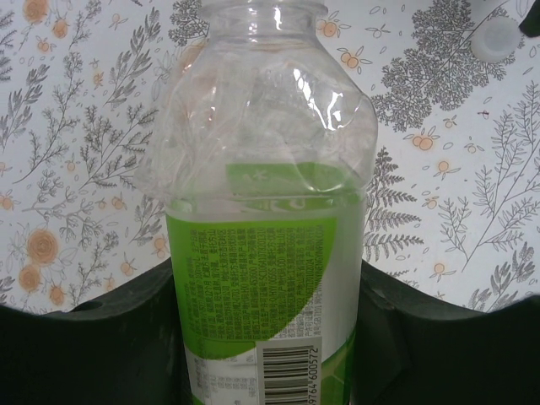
> How far off is the barcode at (286, 371) from whoever took this picture? I need it in mm.
86 mm
> What distance is the green-labelled bottle at (254, 279) from the camera at? I need it in mm.
78 mm
> which is nearer, the surface at (380, 119) or the surface at (120, 268)
The surface at (380, 119)
> Pick the nearer of the surface at (450, 258) and the surface at (118, 207).
The surface at (450, 258)
> Verify: the surface at (78, 27) has smaller depth from the camera than the surface at (253, 392).
No
> Distance of the surface at (520, 123) from the lens? I need it in mm.
271 mm
